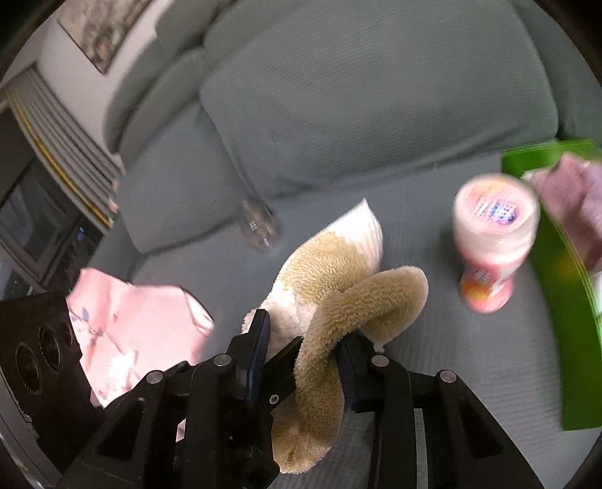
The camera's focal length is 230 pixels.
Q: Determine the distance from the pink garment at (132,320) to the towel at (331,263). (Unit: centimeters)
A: 67.8 cm
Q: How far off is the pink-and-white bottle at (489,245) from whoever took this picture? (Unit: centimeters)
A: 11.0 cm
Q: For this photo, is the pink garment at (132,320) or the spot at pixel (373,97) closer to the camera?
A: the spot at pixel (373,97)
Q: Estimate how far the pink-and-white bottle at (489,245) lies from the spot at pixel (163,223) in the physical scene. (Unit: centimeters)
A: 73.7 cm
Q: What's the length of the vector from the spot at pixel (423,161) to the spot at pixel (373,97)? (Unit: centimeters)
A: 13.0 cm
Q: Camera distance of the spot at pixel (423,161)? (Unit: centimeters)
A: 31.3 cm
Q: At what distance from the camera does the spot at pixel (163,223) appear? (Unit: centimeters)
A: 61.4 cm
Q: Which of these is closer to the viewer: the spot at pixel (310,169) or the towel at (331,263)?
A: the towel at (331,263)
